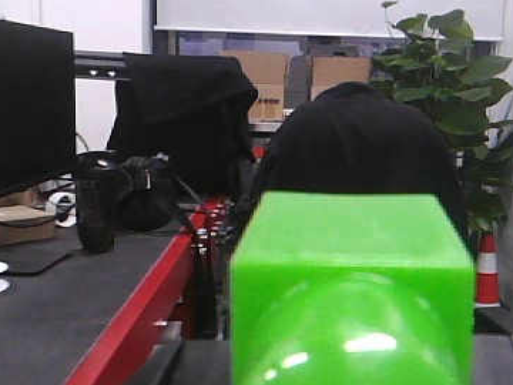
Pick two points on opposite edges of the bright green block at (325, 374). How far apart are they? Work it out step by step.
Real span ≈ 2.9 cm
Edges: (232, 374), (470, 374)
Apparent span = 470 − 232 = 238 px
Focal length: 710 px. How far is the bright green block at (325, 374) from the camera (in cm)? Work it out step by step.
Depth = focal length × real span ÷ apparent span = 710 × 2.9 ÷ 238 = 8.7 cm
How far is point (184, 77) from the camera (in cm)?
236.7
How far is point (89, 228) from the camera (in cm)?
151.3
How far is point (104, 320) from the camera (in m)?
1.131
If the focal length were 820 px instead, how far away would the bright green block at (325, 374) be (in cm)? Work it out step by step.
Depth = focal length × real span ÷ apparent span = 820 × 2.9 ÷ 238 = 10.0 cm
